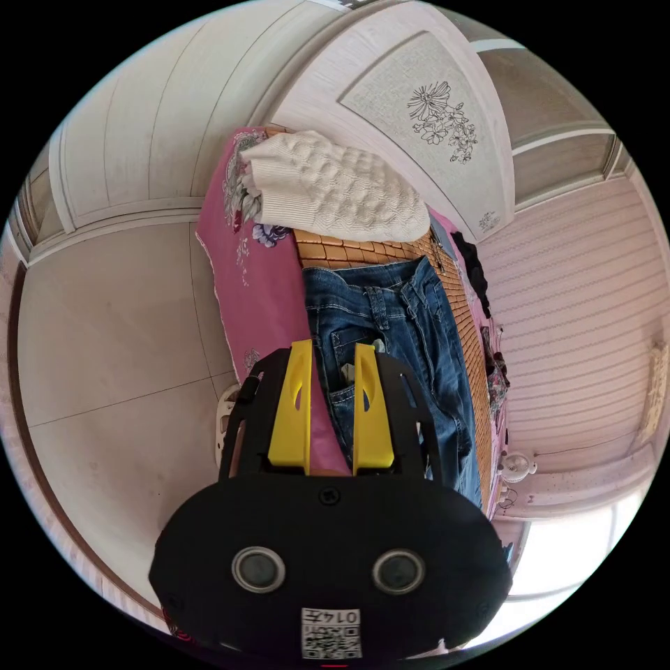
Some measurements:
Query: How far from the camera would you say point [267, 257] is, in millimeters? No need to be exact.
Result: 235 mm
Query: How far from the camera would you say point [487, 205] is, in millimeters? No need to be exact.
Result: 862 mm
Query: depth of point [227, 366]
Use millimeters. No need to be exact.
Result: 612 mm
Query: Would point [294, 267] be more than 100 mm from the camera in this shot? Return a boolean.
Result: true
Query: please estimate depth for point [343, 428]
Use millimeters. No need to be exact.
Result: 199 mm
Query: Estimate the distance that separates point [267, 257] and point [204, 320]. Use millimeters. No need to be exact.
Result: 514 mm
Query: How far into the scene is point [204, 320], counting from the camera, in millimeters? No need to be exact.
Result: 588 mm
